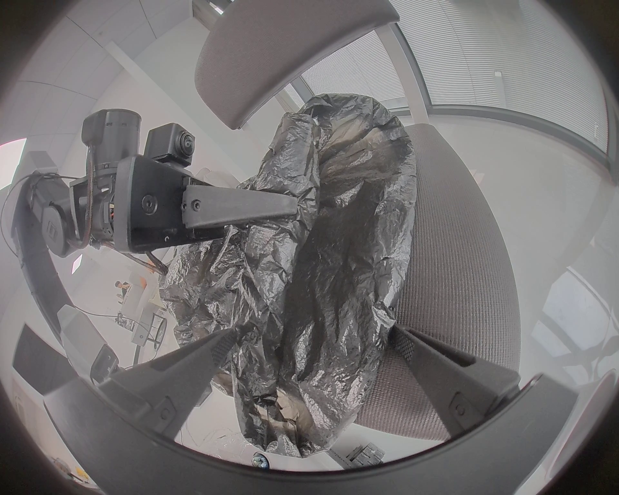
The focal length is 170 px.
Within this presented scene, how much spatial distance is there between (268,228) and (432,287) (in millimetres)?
110

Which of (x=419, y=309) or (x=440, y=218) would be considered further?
(x=440, y=218)

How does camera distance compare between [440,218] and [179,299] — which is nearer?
[440,218]

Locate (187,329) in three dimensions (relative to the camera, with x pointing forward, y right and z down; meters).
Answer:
(0.120, -0.109, 0.074)

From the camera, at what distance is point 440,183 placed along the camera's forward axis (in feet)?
0.40

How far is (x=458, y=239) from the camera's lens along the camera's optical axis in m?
0.09

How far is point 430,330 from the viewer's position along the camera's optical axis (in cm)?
7.4

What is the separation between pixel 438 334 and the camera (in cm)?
7.0

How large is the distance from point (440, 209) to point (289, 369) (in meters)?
0.16

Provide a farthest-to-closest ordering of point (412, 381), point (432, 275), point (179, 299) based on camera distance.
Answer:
point (179, 299), point (432, 275), point (412, 381)

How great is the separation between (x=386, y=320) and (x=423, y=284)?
0.04m

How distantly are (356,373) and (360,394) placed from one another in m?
0.01

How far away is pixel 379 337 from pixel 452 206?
0.11 metres

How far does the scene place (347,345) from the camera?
82mm

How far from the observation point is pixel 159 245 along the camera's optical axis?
77 millimetres

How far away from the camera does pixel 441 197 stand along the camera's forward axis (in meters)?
0.11

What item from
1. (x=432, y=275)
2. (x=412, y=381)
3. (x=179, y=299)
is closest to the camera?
(x=412, y=381)

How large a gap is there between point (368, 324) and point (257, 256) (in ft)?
0.25

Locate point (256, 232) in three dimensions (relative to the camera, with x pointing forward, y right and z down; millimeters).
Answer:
(105, -34, -10)

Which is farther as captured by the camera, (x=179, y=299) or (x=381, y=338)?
(x=179, y=299)

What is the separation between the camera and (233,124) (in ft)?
1.02

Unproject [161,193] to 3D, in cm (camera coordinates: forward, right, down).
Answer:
(7.2, -8.2, -3.1)

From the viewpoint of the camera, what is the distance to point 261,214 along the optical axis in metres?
0.10
